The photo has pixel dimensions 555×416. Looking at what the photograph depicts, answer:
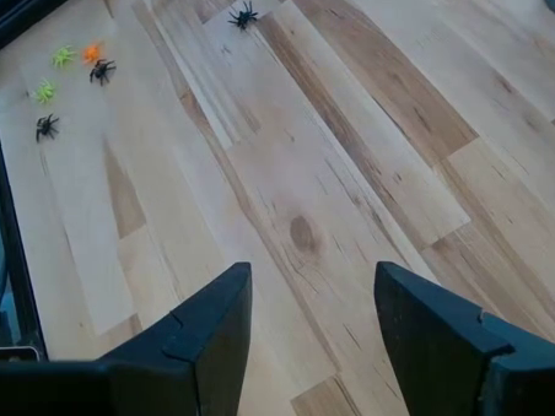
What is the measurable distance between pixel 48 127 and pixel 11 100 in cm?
8.5

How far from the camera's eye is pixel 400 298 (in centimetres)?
8.7

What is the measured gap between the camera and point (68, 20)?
49.9cm

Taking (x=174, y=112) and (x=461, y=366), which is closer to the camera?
(x=461, y=366)

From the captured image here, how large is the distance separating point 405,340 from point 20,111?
53.0 cm

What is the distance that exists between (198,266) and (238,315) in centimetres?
25.9

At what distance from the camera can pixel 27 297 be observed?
14.91 inches

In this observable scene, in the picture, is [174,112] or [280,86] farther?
[174,112]

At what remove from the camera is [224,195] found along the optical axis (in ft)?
1.144

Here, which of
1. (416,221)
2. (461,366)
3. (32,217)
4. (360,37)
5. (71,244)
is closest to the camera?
(461,366)

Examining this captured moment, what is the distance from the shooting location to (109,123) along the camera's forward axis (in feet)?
1.378

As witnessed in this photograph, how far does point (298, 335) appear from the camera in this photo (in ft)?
0.958

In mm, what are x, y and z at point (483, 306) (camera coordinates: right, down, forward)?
(137, 65, 262)

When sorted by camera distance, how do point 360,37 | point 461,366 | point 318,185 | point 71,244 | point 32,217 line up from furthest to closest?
point 32,217 > point 71,244 > point 360,37 > point 318,185 > point 461,366

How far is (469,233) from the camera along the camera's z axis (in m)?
0.279

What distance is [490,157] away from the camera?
0.954ft

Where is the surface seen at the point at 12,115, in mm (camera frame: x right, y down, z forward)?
(-315, -110, 473)

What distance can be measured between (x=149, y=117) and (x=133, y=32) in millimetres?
124

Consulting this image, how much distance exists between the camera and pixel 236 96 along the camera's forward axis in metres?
0.380

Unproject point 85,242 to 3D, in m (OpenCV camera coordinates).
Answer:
(-0.183, 0.033, 0.379)

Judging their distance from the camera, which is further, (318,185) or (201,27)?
(201,27)

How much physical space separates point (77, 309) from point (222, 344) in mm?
339

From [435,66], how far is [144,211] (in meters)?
0.284
